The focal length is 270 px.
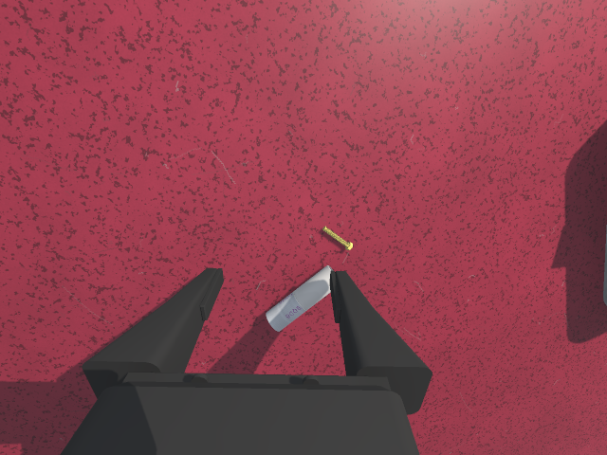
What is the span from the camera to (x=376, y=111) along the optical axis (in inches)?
5.84

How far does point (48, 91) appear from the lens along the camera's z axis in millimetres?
120

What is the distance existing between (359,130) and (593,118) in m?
0.159

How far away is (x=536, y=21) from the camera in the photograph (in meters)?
0.148

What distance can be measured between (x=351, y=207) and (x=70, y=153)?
147 millimetres

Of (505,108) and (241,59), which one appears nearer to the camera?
(241,59)

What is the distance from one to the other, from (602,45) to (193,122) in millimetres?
241

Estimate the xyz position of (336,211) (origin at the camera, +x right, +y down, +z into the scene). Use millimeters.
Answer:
(20, -9, 163)

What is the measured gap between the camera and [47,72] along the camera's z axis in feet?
0.387

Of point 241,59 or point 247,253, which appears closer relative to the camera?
point 241,59

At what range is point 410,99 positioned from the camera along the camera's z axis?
5.89 inches

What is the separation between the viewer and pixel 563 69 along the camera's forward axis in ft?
0.525

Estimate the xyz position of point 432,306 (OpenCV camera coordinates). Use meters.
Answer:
(0.096, 0.059, 0.200)

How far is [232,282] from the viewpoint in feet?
0.542

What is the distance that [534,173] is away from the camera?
179mm

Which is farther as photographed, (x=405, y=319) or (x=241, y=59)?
(x=405, y=319)

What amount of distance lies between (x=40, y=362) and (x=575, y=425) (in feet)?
1.587
